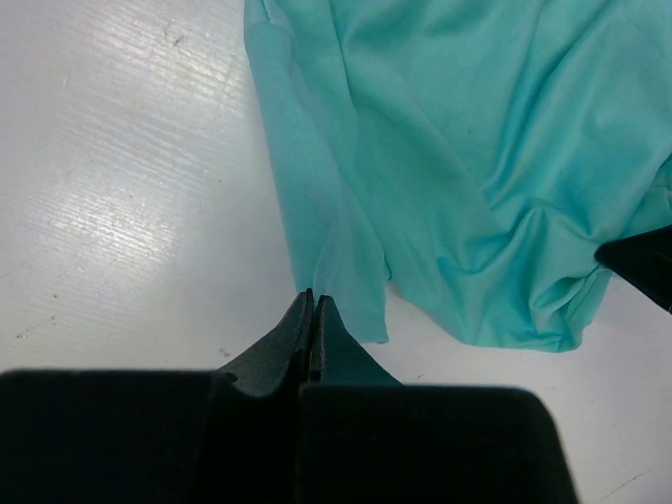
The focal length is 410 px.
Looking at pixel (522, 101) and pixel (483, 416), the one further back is pixel (522, 101).
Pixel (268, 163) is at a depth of twenty-eight centimetres.
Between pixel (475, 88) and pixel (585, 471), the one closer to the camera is pixel (475, 88).
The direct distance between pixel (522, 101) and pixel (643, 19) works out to ten centimetres.
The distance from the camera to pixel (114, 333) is twenty-nine centimetres.
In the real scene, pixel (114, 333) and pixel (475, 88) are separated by thirty-one centimetres, point to point.
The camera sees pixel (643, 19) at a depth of twenty-nine centimetres.
